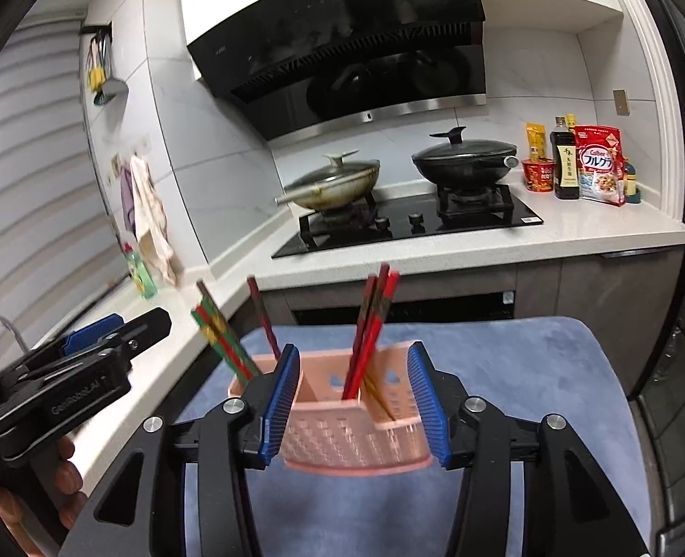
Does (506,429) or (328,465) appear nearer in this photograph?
(506,429)

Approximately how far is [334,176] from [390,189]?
1.247 feet

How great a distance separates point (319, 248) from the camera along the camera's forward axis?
774mm

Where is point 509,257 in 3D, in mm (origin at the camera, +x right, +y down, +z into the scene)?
(355, -46, 527)

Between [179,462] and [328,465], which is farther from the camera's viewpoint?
[328,465]

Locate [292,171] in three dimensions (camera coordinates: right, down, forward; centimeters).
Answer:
(-22.2, -47.1, 117.5)

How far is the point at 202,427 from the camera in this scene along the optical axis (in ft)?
0.22

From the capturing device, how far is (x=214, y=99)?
790mm

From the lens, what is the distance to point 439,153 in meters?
0.67

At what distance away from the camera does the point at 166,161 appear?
64.1 cm

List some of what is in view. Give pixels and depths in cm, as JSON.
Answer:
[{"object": "red chopsticks", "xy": [372, 331], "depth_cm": 22.7}]

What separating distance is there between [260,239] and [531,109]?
3.856 ft

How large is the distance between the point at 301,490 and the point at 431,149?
2.757ft

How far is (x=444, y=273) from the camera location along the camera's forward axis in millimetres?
602

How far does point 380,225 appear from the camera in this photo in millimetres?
739

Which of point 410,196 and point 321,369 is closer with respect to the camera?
point 321,369

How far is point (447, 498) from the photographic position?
0.21m

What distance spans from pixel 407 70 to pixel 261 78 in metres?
0.48
